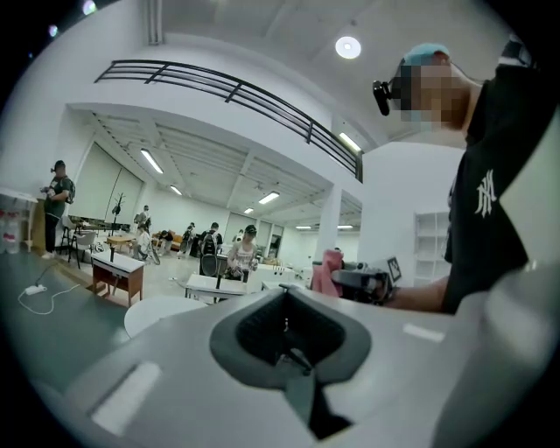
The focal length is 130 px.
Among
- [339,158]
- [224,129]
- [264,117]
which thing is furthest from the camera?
[339,158]

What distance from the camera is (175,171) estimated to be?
3349 millimetres

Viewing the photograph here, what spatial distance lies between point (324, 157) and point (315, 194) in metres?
1.371

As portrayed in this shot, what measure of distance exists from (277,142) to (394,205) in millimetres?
2291

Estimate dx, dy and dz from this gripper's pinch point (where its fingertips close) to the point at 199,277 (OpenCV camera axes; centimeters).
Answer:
(-110.4, 68.7, 138.7)

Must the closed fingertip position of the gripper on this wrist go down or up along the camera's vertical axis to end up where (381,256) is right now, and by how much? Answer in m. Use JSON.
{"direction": "down", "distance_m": 0.574}

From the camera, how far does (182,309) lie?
564 mm

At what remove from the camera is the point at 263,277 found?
4133mm

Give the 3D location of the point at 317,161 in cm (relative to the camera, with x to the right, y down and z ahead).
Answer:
(59.6, -102.8, 207.6)

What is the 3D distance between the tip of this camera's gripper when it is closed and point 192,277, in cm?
187.0

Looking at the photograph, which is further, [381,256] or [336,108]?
[336,108]

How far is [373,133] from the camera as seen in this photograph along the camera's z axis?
340.1cm

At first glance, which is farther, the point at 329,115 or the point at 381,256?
the point at 329,115

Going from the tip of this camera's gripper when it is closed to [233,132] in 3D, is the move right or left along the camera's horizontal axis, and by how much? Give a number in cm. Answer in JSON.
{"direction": "left", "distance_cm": 63.9}

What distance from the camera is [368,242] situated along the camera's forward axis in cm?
231.3

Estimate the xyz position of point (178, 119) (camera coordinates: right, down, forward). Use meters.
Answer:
(-1.381, -1.366, 1.204)

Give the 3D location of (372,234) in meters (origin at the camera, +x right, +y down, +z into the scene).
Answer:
(1.770, 0.256, 2.283)

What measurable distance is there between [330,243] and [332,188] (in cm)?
100.2

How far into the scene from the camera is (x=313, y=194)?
3.515 m

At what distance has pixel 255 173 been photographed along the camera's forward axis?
3.028 meters

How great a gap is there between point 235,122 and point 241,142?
0.906 feet

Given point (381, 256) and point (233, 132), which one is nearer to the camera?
point (233, 132)

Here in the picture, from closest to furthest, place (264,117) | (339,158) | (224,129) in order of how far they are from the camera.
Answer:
1. (224,129)
2. (264,117)
3. (339,158)

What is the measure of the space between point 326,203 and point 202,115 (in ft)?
7.807

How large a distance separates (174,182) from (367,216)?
6.648 meters

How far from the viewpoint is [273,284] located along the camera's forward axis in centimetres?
202.7

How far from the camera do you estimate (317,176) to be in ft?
7.068
